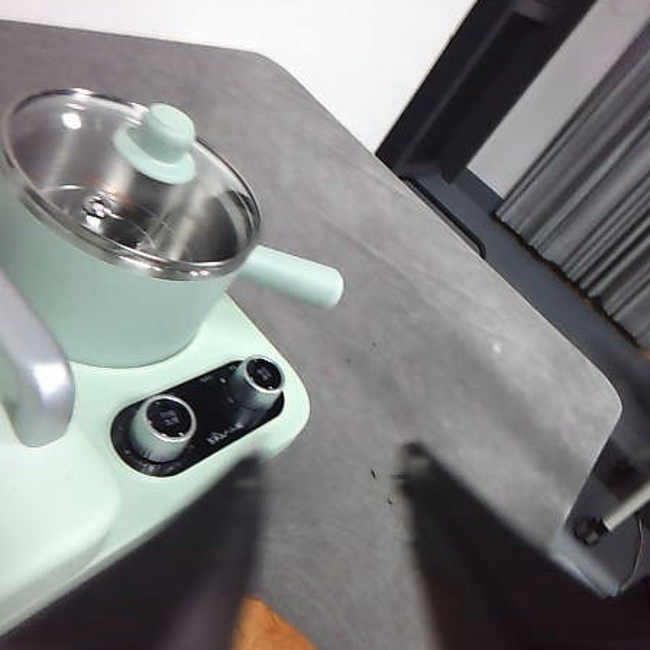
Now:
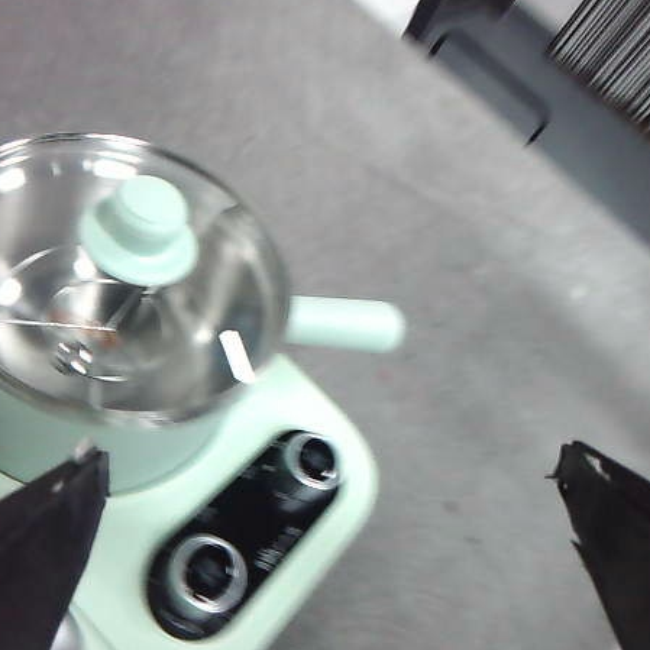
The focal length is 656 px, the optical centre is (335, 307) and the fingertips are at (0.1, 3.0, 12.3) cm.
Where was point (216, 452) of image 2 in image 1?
[183, 359]
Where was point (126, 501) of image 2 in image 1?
[108, 373]
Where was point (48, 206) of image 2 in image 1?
[87, 152]
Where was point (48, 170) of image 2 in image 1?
[93, 123]
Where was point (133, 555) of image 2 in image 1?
[107, 408]
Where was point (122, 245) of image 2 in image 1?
[146, 151]
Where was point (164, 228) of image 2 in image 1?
[180, 135]
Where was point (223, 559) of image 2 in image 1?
[183, 415]
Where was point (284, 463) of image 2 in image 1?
[238, 374]
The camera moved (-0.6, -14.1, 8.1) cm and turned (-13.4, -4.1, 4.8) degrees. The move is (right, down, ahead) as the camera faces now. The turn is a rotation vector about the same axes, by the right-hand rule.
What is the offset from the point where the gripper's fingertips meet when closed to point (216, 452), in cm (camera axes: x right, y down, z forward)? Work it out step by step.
Same point in image 1: (183, 359)
Lens distortion: small
Without the rotation = (183, 359) rotated by (13.4, 4.1, -4.8) degrees = (229, 216)
Disparity in y = 216 - 452 = -236 px
Pixels from centre = 216 - 307 = -91 px
Depth = (focal length × move down - pixels from centre × move ahead) / disparity = (656 × (-14.1) - (-91) × 8.1) / (-236) = (-9249.6 - (-737.1)) / (-236) = -8512.5 / (-236) = 36.1 cm
Right of the camera = (x - centre x) × depth / focal length = (216 - 335) × 36.1 / 656 = -6.5 cm
Down from the camera = (y - centre y) × depth / focal length = (452 - 307) × 36.1 / 656 = 8.0 cm
From the fingertips = (right, down, depth) - fingertips = (-6.5, 8.0, 36.1) - (0.1, 3.0, 12.3) = (-6.6, 5.0, 23.8) cm
If I closed now, would that point be between the fingertips? no
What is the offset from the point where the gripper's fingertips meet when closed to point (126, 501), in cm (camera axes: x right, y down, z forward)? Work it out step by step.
Same point in image 1: (108, 373)
Lens distortion: small
Without the rotation = (108, 373) rotated by (13.4, 4.1, -4.8) degrees = (159, 236)
Disparity in y = 236 - 501 = -265 px
Pixels from centre = 236 - 307 = -71 px
Depth = (focal length × move down - pixels from centre × move ahead) / disparity = (656 × (-14.1) - (-71) × 8.1) / (-265) = (-9249.6 - (-575.1)) / (-265) = -8674.5 / (-265) = 32.7 cm
Right of the camera = (x - centre x) × depth / focal length = (126 - 335) × 32.7 / 656 = -10.4 cm
Down from the camera = (y - centre y) × depth / focal length = (501 - 307) × 32.7 / 656 = 9.7 cm
From the fingertips = (right, down, depth) - fingertips = (-10.4, 9.7, 32.7) - (0.1, 3.0, 12.3) = (-10.5, 6.7, 20.4) cm
If I closed now, would that point be between the fingertips? no
